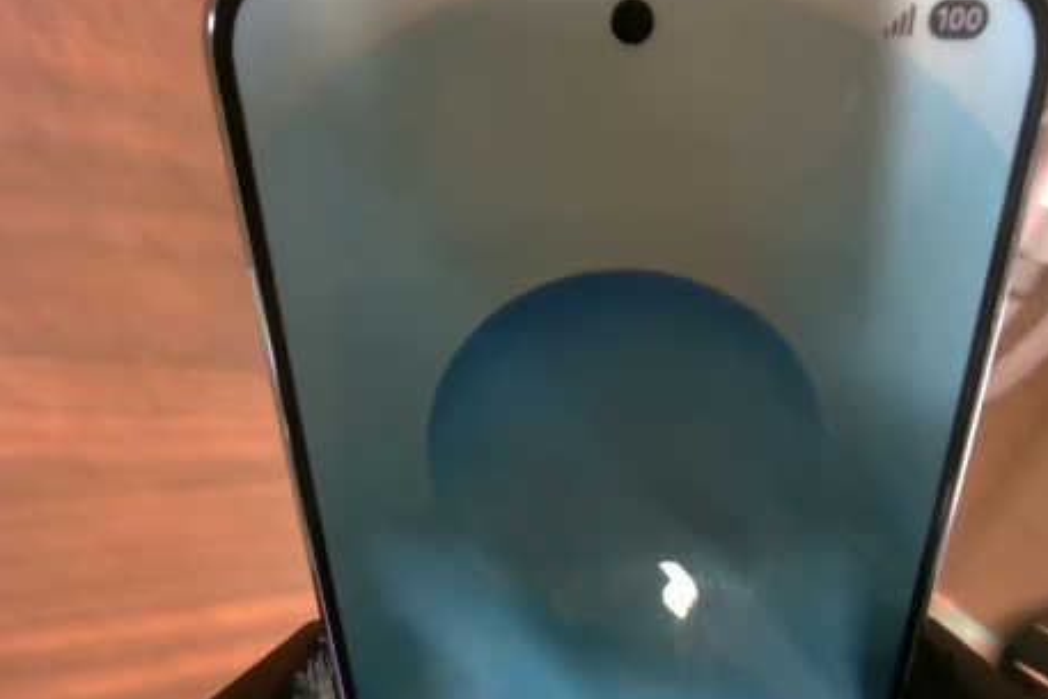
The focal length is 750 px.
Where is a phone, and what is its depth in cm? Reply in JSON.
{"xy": [631, 202], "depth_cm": 6.7}
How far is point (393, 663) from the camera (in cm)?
8.4
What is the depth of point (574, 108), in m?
0.06
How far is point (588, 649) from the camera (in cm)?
8.5
